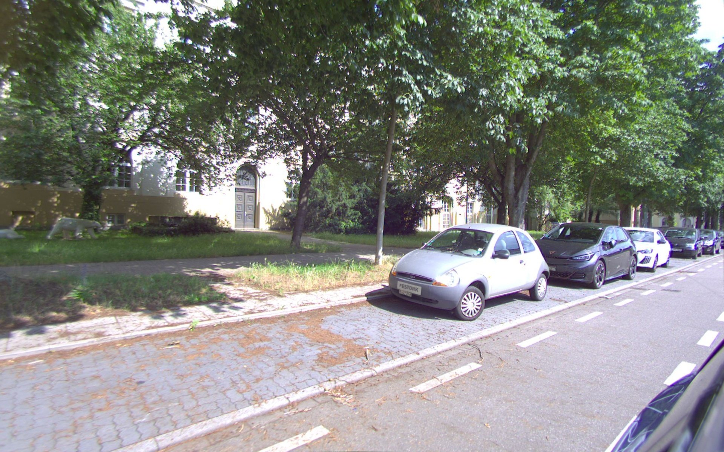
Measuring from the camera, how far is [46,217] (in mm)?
19734

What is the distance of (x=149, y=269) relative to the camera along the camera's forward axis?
820 centimetres

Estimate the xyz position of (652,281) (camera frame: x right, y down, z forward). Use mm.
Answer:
(8137, 1598, 10321)

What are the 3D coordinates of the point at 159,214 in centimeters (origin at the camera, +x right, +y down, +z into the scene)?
(-1225, -46, 2321)

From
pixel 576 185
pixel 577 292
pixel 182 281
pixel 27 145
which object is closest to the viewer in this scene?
pixel 182 281

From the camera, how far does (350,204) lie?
24607mm

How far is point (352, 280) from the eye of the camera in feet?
25.8

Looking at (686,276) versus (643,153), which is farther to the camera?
(643,153)

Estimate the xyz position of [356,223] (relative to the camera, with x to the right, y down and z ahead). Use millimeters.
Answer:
(-29, 99, 25699)

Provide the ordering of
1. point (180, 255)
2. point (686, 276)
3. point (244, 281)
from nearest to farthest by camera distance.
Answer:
1. point (244, 281)
2. point (180, 255)
3. point (686, 276)

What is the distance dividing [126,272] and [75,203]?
16793 millimetres

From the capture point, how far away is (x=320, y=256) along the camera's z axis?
11706 mm

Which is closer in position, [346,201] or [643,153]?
[643,153]

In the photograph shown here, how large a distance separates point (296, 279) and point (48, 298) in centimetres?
385

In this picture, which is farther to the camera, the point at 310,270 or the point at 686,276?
the point at 686,276

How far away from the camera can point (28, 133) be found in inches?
497

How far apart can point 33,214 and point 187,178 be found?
26.3ft

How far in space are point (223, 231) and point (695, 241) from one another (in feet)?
77.9

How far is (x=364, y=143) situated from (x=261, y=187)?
14601 millimetres

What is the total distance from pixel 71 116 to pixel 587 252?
18.2 m

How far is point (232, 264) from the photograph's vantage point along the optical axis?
947 cm

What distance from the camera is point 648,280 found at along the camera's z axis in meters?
10.7

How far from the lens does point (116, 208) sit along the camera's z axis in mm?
21757
